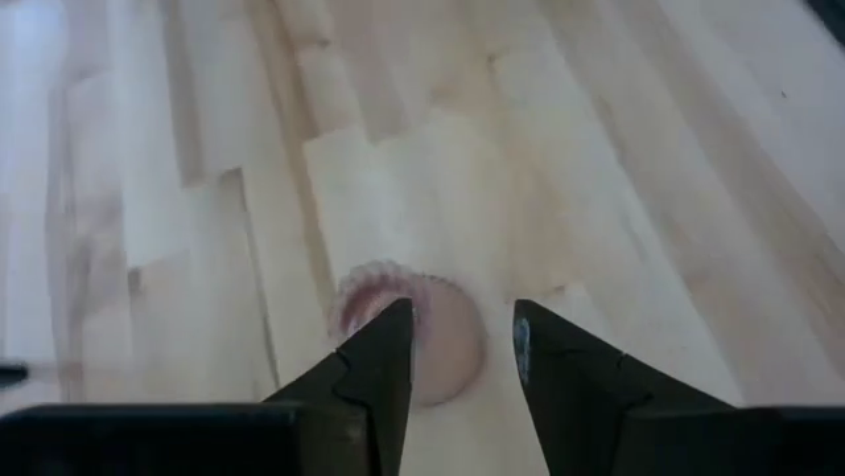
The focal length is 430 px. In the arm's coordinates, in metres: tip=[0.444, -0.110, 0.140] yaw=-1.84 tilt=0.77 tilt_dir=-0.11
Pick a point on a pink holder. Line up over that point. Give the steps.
Pink holder: pixel (442, 336)
Where the gripper would land: (483, 372)
Gap right in the image ≈ -0.021 m
Gap up in the image ≈ 0.018 m
Image right, in the arm's axes = (cos(yaw), sin(yaw)) = (cos(-1.84), sin(-1.84)) = (-0.266, -0.964)
Image up, in the arm's axes = (-sin(yaw), cos(yaw)) = (0.964, -0.266)
Move = gap right × image right + gap up × image up = -0.021 × (-0.266, -0.964) + 0.018 × (0.964, -0.266) = (0.023, 0.015) m
Target = tip + move = (0.444, -0.110) + (0.023, 0.015) = (0.467, -0.095) m
Length of the move = √(0.023² + 0.015²) = 0.027 m
Already lined up (within 0.02 m)? 0.027 ≥ 0.02, so no
